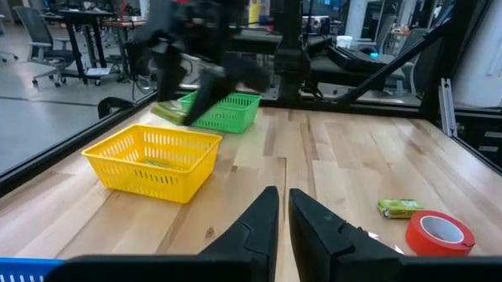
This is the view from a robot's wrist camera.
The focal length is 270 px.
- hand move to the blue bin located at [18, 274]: left by 7.9 inches, down by 4.2 inches and forward by 2.7 inches
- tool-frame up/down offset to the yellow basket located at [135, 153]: down by 3.7 inches
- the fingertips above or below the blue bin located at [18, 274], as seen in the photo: above
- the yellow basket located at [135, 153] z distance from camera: 16.9 inches
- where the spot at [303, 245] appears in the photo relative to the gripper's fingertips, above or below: below
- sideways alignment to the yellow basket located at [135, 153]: left by 8.2 inches
